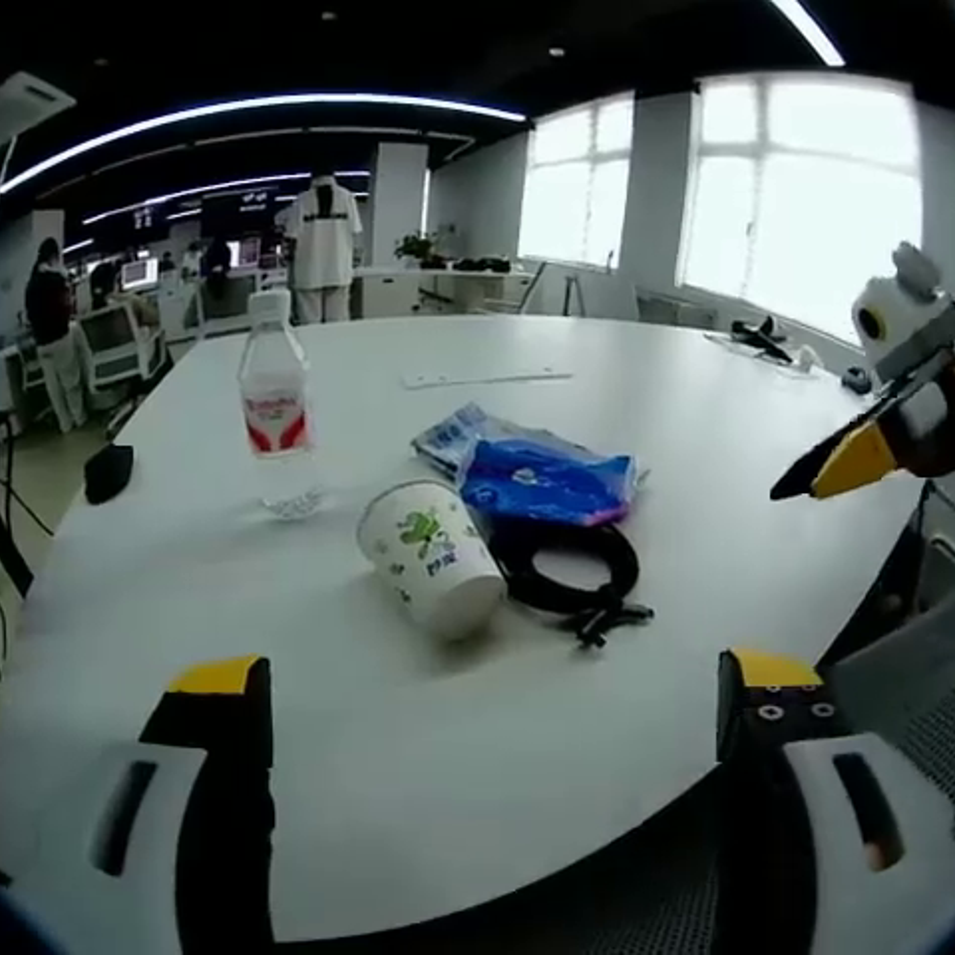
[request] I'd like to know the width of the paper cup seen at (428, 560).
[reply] ~58 millimetres.
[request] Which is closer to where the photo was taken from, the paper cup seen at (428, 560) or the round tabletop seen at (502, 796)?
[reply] The round tabletop.
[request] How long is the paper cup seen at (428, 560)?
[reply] ~96 millimetres.
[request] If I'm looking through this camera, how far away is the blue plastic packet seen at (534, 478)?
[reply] ~337 millimetres.
